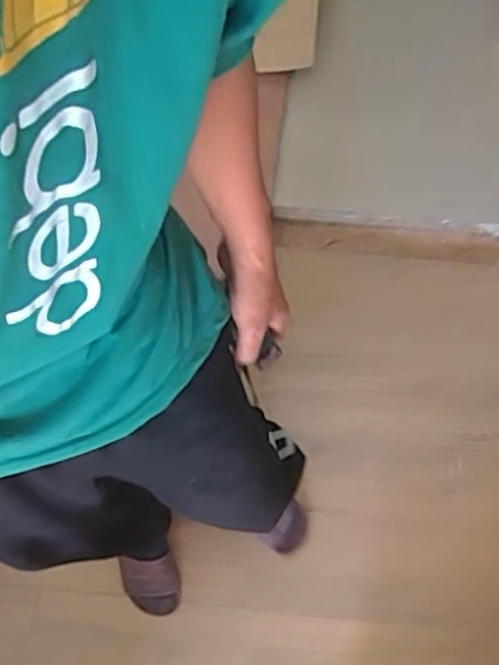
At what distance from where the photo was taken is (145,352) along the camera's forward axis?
0.565 metres

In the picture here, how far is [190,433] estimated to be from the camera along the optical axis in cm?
64.5

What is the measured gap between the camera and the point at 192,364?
0.615 m

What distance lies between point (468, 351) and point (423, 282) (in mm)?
190

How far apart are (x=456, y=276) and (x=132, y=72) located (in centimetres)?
127.7

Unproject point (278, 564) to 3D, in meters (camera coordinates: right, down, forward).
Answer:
(0.060, 0.475, 1.294)

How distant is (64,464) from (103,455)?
0.130 feet

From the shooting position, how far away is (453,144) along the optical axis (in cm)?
181.8

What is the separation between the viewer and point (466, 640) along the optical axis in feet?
3.841

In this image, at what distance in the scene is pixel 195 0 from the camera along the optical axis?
0.333 meters

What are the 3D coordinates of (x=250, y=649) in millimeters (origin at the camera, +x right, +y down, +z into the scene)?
(0, 640, 1250)

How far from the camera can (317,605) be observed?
4.107ft

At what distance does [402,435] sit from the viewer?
1403mm

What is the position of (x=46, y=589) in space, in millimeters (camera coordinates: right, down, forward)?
(-407, 520, 1293)

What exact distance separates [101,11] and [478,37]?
1736 millimetres

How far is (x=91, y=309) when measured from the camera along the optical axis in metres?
0.467
